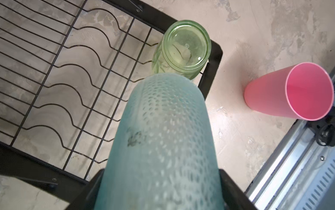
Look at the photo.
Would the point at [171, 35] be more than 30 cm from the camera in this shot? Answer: no
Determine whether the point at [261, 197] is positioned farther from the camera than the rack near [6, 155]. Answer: yes
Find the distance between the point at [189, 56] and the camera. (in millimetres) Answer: 183
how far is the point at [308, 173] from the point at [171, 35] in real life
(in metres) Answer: 0.401
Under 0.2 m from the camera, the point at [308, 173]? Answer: no
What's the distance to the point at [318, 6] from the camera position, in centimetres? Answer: 35.0
